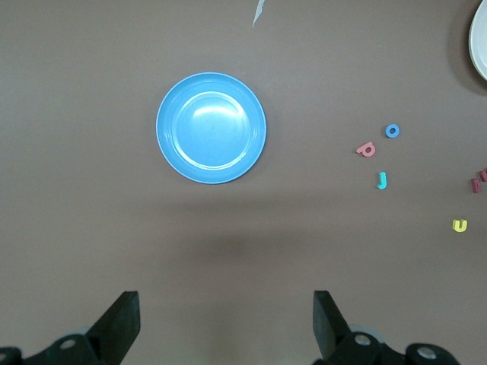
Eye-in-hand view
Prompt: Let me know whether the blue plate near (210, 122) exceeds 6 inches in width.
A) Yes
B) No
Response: A)

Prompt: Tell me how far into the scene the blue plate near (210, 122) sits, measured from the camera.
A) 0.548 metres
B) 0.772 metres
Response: A)

